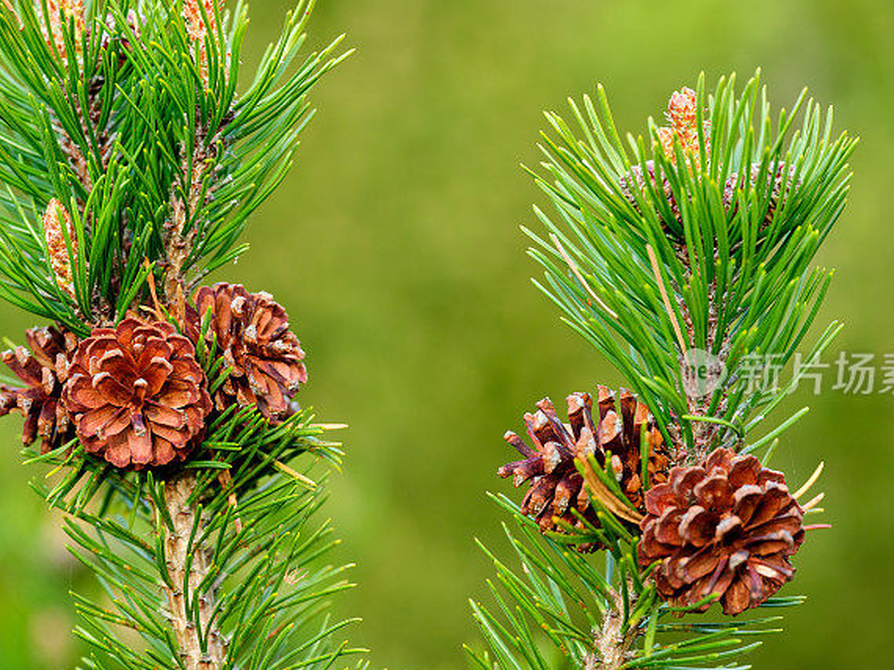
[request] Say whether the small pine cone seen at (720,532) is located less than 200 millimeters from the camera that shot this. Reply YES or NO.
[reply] NO.
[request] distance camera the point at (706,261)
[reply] ~358 millimeters.
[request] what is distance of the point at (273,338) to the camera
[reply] ~368 millimeters.
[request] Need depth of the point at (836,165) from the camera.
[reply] ~364 millimeters.
